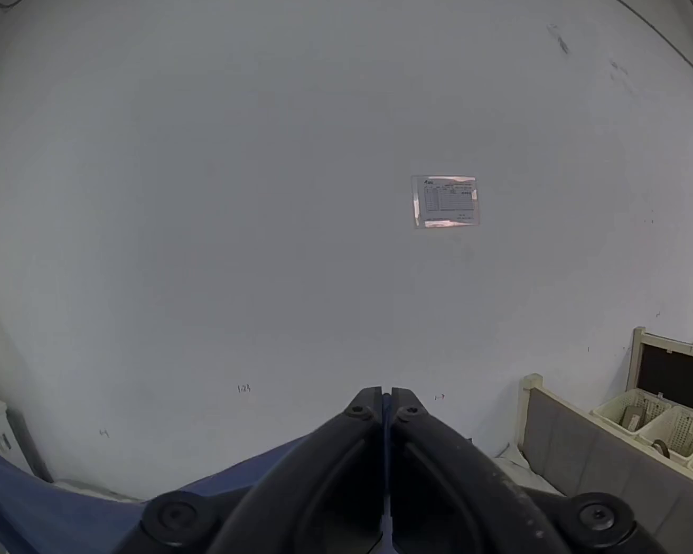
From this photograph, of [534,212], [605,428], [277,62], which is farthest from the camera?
[534,212]

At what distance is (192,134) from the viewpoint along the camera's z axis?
76.2cm

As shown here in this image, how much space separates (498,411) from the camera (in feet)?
3.11

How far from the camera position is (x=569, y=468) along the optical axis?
602 mm

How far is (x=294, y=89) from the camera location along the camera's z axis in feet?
2.58

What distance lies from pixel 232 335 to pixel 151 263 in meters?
0.32

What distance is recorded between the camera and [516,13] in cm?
83.8

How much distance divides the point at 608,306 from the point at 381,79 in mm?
1333

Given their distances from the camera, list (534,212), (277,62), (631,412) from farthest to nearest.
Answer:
(631,412) > (534,212) > (277,62)

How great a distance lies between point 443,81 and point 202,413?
1339 millimetres

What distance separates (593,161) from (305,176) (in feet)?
3.93

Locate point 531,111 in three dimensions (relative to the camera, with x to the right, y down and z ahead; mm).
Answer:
(689, -637, 876)

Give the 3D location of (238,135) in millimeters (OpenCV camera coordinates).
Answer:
(-326, -400, 781)

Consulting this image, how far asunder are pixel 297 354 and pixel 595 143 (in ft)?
4.83

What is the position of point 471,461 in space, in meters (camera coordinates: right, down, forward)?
(0.029, 0.047, 0.061)

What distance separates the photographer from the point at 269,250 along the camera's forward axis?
82.1 cm

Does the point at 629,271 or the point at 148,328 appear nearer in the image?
the point at 148,328

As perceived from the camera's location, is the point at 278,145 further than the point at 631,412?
No

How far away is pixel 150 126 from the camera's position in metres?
0.74

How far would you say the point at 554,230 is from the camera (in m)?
0.92

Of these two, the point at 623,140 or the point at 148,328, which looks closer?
the point at 148,328

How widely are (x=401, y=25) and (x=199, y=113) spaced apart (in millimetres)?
744

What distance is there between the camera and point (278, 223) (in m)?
0.82
